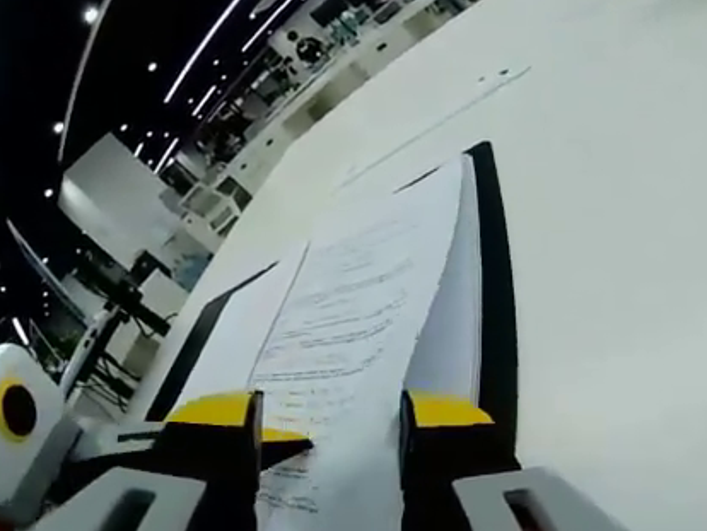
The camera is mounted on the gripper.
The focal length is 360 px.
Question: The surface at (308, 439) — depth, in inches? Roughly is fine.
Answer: Approximately 7 in

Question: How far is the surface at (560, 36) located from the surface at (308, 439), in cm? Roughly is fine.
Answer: Approximately 42 cm

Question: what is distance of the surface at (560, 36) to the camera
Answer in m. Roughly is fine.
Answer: Approximately 0.28 m

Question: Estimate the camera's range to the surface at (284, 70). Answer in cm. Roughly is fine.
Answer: Approximately 490 cm

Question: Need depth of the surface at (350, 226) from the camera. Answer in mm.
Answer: Approximately 330 mm

